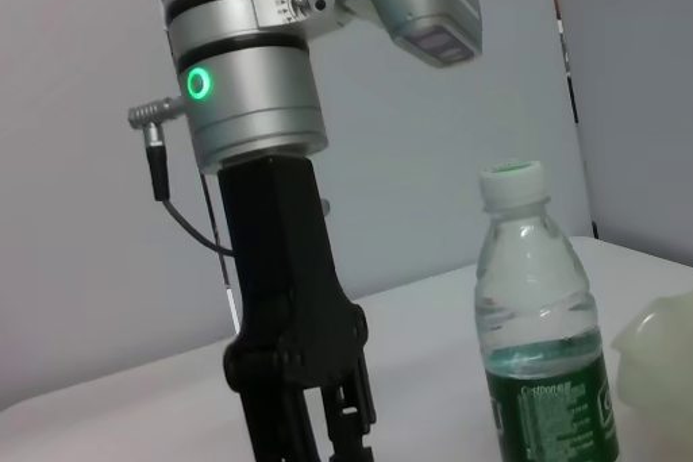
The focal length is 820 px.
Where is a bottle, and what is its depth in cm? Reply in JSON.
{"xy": [535, 308], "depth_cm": 38.0}
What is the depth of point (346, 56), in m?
0.824
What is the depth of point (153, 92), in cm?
76.7
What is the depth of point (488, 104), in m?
0.880
